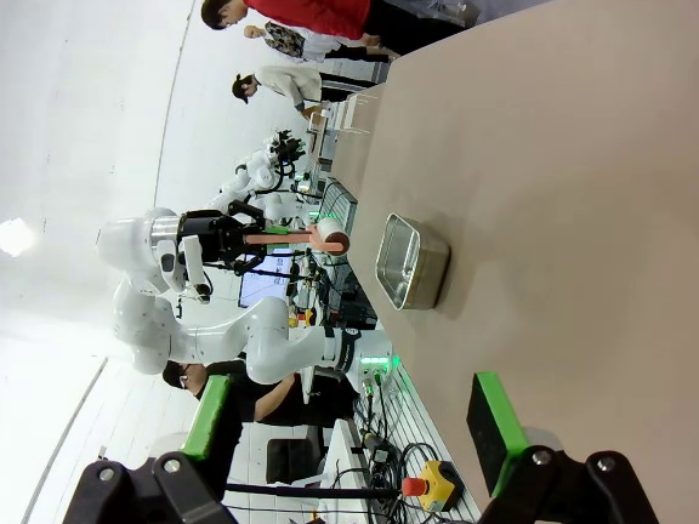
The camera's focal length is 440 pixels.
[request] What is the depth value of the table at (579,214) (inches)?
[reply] ~15 in.
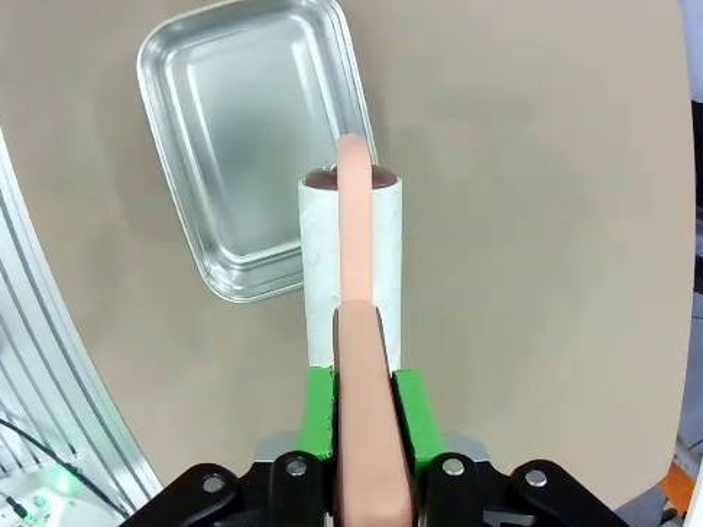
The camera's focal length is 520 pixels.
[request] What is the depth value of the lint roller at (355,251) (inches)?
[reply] ~7 in.
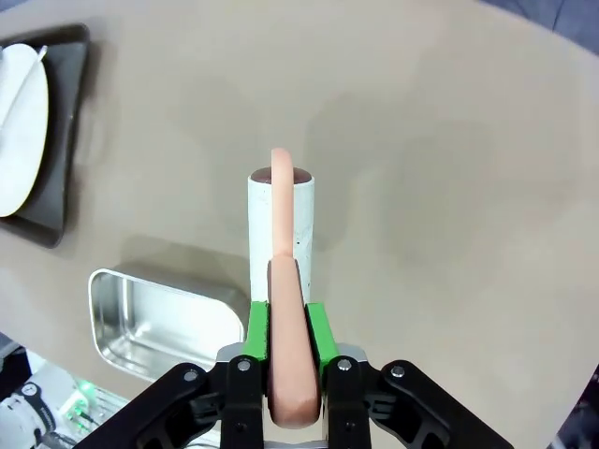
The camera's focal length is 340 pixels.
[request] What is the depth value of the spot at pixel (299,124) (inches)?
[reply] ~12 in.
